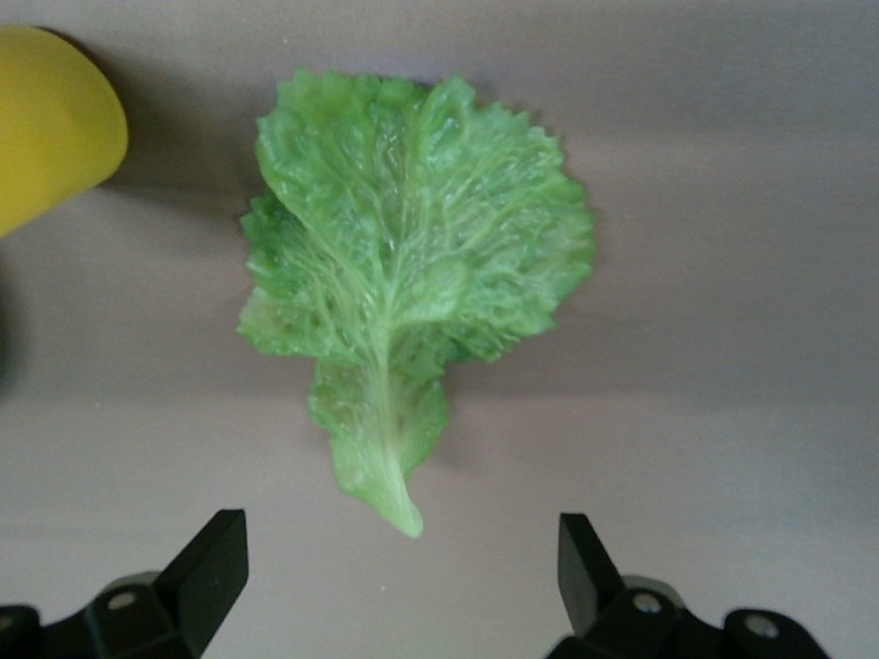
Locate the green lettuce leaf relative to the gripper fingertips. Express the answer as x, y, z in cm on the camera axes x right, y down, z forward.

(0.3, -9.3, 0.7)

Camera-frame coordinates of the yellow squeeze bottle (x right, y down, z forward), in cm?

(-10.4, -5.9, 14.4)

